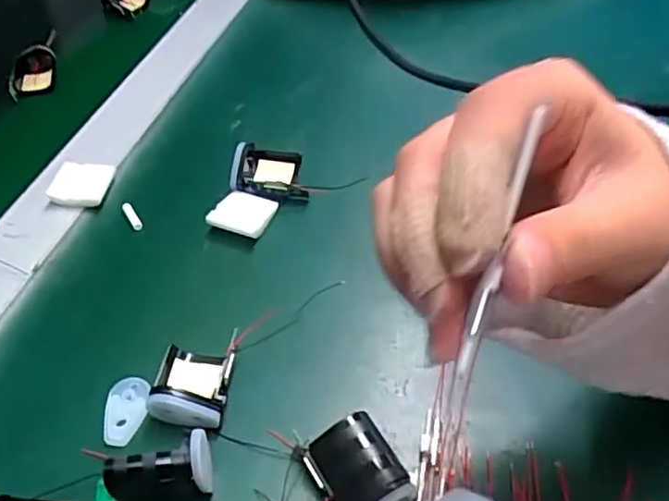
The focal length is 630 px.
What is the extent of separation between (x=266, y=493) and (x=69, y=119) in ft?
5.888

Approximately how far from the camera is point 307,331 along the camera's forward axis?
33.3 centimetres

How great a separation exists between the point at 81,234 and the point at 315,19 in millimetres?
320

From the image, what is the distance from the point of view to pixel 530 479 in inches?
11.15

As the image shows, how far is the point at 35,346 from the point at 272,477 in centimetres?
15.0

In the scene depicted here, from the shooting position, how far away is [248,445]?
29.8 centimetres

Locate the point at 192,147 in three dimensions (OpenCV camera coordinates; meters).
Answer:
(-0.103, -0.075, 0.451)

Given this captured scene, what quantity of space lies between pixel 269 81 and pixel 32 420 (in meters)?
0.316

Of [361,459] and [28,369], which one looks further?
[28,369]

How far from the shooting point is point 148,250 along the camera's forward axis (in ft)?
1.270

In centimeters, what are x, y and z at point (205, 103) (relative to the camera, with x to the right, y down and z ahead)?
(-10.0, -11.3, 48.2)

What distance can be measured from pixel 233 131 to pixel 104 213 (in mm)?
118

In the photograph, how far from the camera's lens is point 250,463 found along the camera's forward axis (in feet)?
0.961

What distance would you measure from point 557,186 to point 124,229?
0.952 feet

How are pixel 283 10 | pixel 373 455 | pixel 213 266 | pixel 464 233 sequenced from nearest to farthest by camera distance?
pixel 464 233 → pixel 373 455 → pixel 213 266 → pixel 283 10

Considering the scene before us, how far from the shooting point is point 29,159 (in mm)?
1777

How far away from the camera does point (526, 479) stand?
11.16 inches

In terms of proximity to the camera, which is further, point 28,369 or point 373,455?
point 28,369

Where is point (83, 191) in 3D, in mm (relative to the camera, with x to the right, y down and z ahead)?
(-164, -39, 403)

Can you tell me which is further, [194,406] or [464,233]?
[194,406]

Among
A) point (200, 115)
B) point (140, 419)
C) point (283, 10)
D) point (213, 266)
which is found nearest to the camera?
point (140, 419)

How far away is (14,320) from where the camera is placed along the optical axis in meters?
0.338

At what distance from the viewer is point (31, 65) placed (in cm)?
52.8
